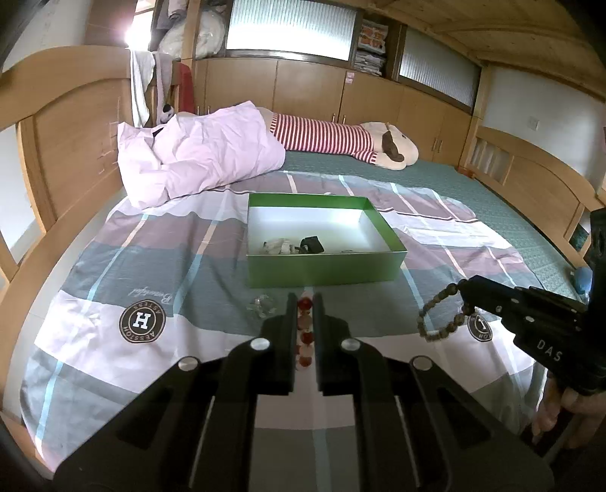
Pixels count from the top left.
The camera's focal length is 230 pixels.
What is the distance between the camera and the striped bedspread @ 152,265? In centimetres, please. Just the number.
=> 36.4
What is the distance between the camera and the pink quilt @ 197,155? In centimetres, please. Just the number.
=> 57.3
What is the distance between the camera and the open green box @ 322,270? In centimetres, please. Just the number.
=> 36.7
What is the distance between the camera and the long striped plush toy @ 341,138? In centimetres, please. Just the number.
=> 103.8
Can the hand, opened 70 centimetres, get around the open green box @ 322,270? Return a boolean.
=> true
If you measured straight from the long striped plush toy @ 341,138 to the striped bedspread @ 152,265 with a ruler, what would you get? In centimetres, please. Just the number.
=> 97.9
